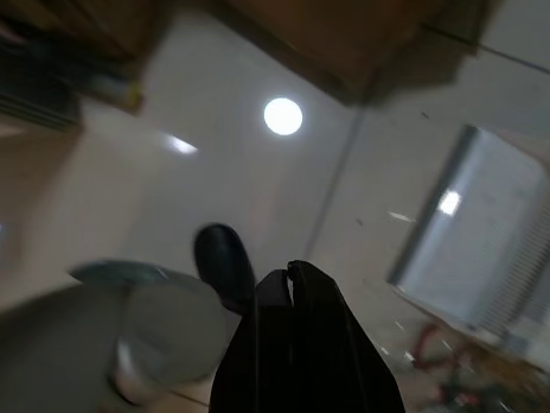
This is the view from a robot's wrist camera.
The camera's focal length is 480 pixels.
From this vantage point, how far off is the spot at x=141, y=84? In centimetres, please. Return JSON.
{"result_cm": 62.7}

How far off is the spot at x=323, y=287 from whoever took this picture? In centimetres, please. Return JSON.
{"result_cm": 8.8}

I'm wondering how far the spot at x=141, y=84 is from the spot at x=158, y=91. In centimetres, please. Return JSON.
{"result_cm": 2.4}

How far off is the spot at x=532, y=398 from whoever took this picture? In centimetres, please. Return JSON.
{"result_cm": 53.5}

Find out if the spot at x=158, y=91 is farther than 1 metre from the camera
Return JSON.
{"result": false}

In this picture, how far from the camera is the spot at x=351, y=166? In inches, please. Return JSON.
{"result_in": 24.6}

